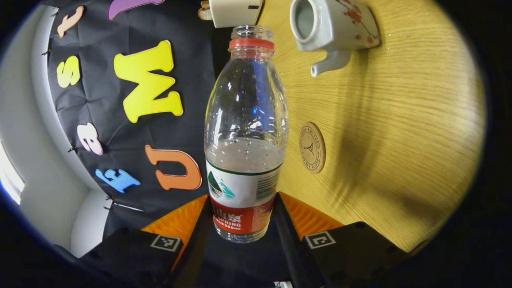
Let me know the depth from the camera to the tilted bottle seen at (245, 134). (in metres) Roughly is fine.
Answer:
0.10 m
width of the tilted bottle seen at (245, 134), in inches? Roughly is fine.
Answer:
2 in
